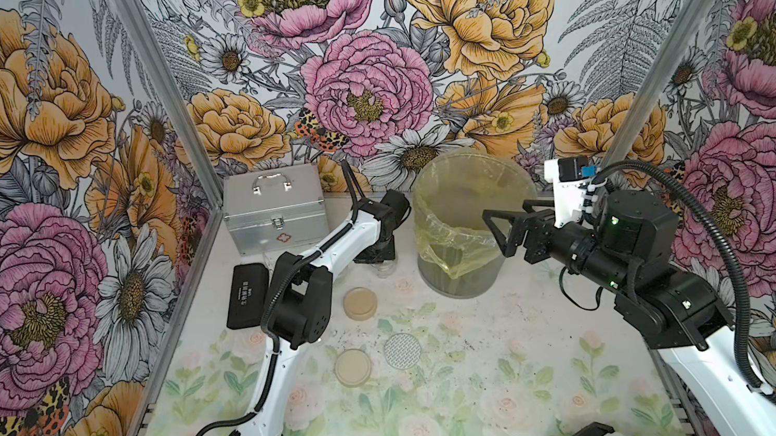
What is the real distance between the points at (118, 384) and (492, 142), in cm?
107.5
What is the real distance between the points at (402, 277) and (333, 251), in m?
0.423
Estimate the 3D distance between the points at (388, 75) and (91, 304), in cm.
79.8
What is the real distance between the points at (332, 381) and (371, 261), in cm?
27.8
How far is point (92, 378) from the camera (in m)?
0.747
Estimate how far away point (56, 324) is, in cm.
66.9
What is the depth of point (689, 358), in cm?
40.7
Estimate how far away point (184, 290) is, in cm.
107.5
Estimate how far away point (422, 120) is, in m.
1.070
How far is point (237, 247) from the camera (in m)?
1.059
